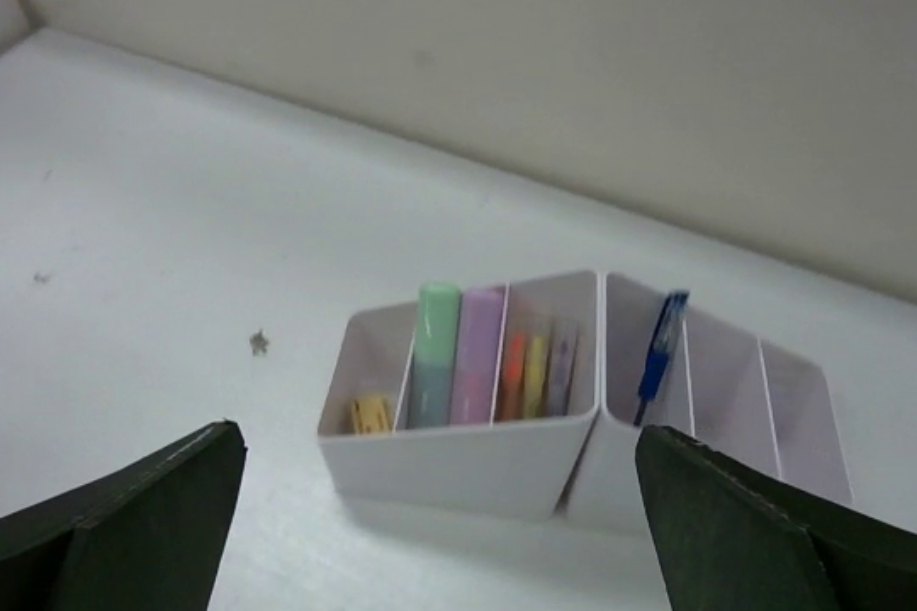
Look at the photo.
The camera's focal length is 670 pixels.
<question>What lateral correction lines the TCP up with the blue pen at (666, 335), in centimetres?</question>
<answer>12.4 centimetres right</answer>
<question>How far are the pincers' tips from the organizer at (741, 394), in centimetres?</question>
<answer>30.4 centimetres</answer>
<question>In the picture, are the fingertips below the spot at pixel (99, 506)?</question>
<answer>no</answer>
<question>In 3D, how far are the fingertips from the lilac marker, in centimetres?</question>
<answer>22.2 centimetres</answer>
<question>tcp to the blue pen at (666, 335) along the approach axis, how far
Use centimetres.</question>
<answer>16.1 centimetres</answer>
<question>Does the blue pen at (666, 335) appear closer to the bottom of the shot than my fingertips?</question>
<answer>no</answer>
